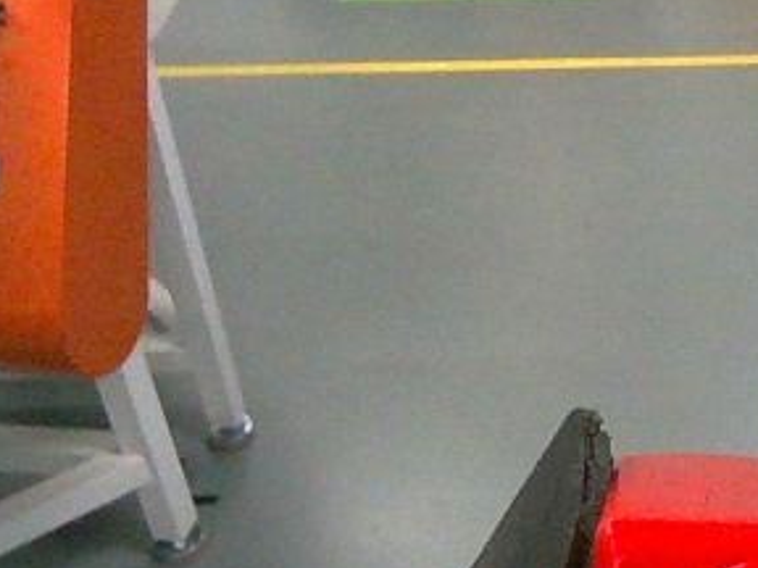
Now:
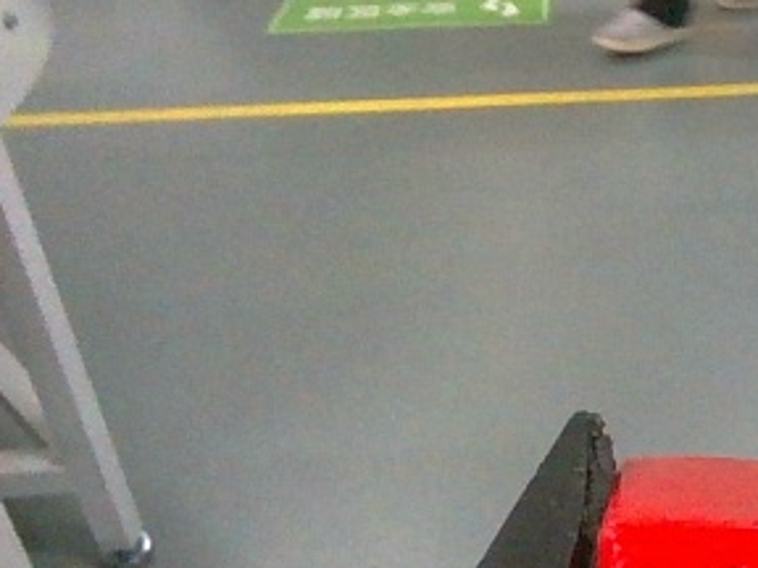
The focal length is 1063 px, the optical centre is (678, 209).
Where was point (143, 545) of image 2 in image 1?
[245, 426]
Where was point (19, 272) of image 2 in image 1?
[158, 170]
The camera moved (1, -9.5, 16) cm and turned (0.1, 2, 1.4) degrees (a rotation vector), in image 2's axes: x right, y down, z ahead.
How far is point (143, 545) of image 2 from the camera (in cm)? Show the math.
Match in image 1: (245, 426)
Lens distortion: small
Corrected for the turn = (245, 426) rotated by (-0.1, -2, -1.4) degrees = (207, 442)
Disparity in y = 442 - 545 = -103 px
Pixels from centre = 442 - 209 = 233 px
Depth = (focal length × move down - pixels from centre × move ahead) / disparity = (1063 × (-9.5) - 233 × 16) / (-103) = (-10098.5 - 3728) / (-103) = -13826.5 / (-103) = 134.2 cm
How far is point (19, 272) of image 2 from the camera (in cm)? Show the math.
Match in image 1: (158, 170)
Lens distortion: small
Corrected for the turn = (158, 170) rotated by (-0.1, -2, -1.4) degrees = (110, 185)
Disparity in x = 110 - 19 = 91 px
Pixels from centre = 110 - 678 = -568 px
Depth = (focal length × move right - pixels from centre × move ahead) / disparity = (1063 × 1 - (-568) × 16) / 91 = (1063 - (-9088)) / 91 = 10151 / 91 = 111.5 cm
